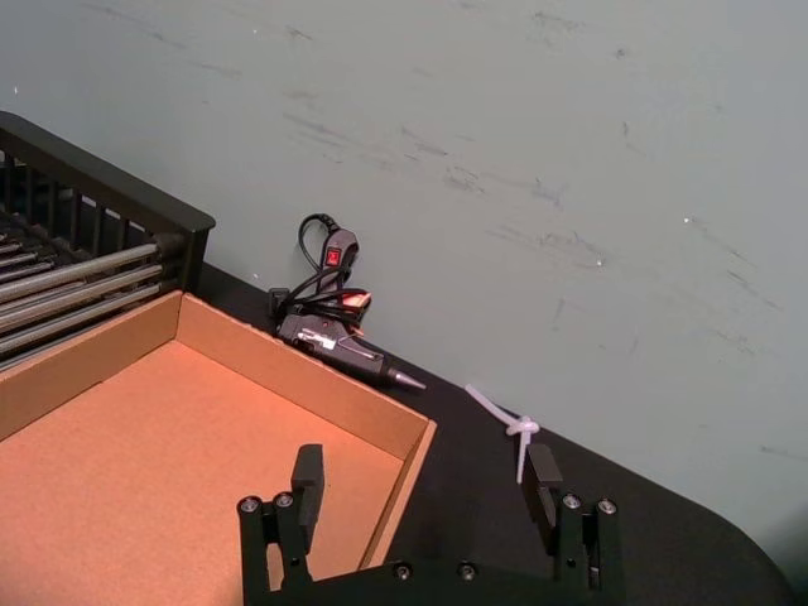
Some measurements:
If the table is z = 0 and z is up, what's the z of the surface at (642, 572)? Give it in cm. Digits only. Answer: 0.0
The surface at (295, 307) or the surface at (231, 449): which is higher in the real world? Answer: surface at (295, 307)
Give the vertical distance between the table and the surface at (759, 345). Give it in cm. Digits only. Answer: 14.2
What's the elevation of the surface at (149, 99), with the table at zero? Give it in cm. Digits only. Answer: 11.8
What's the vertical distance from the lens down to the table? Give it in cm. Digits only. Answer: 24.0
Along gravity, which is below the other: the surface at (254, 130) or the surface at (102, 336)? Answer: surface at (102, 336)
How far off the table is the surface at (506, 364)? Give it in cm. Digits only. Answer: 4.1
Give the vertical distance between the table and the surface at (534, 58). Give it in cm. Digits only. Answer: 25.6
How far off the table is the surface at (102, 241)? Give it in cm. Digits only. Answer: 3.8
